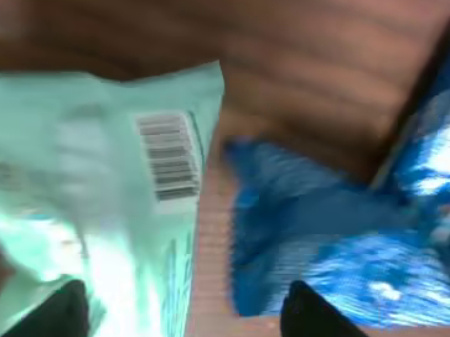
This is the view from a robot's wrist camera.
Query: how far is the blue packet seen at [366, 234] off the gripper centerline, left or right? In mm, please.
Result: right: 60 mm
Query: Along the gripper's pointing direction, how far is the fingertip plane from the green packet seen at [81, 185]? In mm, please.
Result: about 16 mm
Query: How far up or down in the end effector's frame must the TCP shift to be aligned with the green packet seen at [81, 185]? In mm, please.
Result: up: 23 mm
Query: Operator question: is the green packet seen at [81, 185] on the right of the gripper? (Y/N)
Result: N
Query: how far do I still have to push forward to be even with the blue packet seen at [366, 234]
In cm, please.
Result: about 3.6 cm
